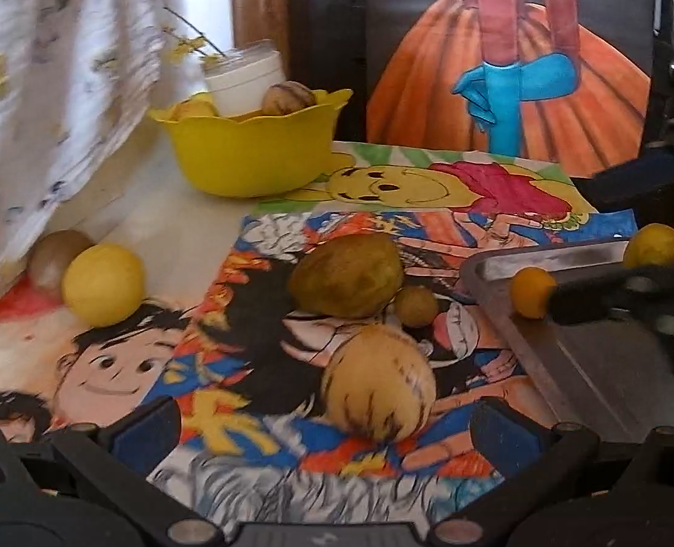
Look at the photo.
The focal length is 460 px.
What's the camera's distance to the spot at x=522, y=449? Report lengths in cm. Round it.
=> 10
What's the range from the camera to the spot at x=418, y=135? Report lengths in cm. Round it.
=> 83
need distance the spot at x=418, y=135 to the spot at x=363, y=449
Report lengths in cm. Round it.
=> 73
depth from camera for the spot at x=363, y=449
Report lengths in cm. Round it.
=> 20
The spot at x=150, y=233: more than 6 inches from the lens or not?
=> Yep.
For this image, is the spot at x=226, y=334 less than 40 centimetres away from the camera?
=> Yep.
